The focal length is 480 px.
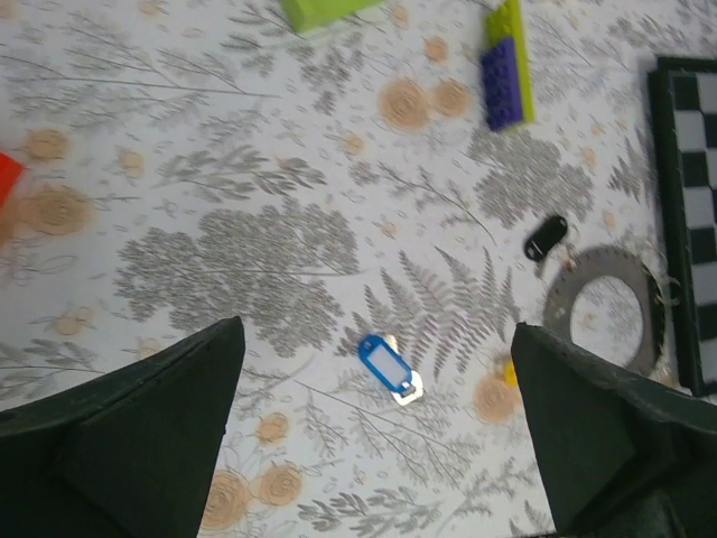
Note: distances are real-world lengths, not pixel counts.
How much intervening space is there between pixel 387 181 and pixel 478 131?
9.1 centimetres

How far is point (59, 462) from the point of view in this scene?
69mm

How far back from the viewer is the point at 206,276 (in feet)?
1.036

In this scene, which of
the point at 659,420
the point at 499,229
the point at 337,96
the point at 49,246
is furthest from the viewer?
the point at 499,229

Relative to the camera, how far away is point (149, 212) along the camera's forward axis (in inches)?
12.10

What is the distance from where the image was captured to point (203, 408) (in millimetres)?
120

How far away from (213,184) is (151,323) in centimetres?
9.6

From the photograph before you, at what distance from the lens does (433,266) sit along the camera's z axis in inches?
14.37

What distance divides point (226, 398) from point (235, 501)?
0.710ft

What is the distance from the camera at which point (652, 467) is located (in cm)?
7.1

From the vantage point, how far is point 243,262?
1.060ft

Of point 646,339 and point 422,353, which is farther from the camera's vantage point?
point 646,339

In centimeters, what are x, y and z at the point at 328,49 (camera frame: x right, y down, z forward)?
(-2.1, -15.6, 34.6)

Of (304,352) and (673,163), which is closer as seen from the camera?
(304,352)

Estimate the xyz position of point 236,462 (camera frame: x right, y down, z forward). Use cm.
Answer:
(-7.9, 12.6, 31.7)

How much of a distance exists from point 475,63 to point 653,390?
352 millimetres

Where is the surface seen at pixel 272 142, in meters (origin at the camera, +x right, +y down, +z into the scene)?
(-0.058, -0.086, 0.332)

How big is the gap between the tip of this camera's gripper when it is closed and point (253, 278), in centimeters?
19.2

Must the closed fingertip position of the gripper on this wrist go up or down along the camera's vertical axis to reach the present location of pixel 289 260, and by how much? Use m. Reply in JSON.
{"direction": "up", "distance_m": 0.026}

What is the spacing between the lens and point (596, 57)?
0.422 m

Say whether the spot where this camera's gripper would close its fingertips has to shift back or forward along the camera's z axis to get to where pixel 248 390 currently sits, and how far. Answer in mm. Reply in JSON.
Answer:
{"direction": "forward", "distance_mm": 172}

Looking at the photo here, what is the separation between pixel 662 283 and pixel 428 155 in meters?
0.264

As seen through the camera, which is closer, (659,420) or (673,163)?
(659,420)

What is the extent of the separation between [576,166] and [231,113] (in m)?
0.288

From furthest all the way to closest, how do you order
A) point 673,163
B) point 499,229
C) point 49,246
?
point 673,163
point 499,229
point 49,246

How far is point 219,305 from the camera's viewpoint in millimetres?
318

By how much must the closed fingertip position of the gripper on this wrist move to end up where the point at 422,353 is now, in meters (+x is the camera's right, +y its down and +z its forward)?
(0.042, 0.043, 0.211)
